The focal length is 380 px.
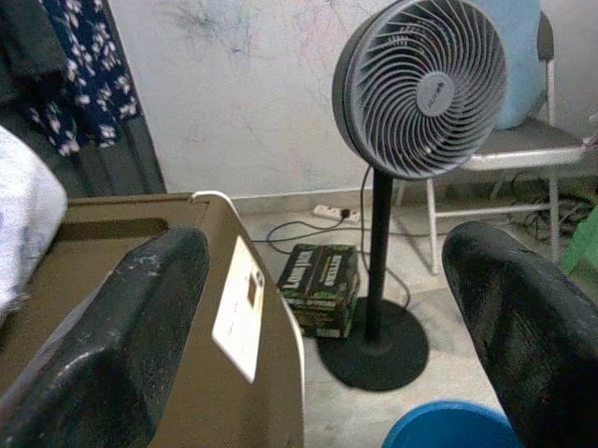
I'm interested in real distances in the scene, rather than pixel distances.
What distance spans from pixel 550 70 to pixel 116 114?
1.252m

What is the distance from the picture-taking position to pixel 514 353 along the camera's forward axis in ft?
0.231

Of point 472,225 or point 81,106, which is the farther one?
point 81,106

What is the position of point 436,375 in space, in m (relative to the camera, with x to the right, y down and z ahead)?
(0.322, 0.358, 0.902)

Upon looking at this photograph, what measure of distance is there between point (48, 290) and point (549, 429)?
27.1 cm

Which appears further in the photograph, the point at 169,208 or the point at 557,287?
the point at 169,208

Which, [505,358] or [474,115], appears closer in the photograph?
[505,358]

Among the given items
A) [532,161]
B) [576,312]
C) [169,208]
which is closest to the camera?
[576,312]

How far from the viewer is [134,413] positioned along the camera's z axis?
0.205 feet

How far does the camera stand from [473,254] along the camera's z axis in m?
0.088

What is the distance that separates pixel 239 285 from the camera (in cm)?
27.8

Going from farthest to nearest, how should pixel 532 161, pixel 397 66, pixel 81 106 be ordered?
pixel 532 161, pixel 81 106, pixel 397 66

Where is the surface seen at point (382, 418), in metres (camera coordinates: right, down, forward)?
(0.178, 0.426, 0.835)

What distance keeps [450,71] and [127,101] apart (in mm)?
806

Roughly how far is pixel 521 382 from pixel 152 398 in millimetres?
67

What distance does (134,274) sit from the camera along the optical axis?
6.7 centimetres

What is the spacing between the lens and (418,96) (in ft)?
1.769

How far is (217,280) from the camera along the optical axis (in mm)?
250

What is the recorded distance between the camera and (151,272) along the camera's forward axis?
68 mm

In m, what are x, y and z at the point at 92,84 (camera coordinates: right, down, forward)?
(-0.425, -0.287, 0.765)

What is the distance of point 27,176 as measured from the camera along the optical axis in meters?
0.244

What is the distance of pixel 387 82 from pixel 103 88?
727 mm

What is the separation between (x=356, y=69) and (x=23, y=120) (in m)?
0.647
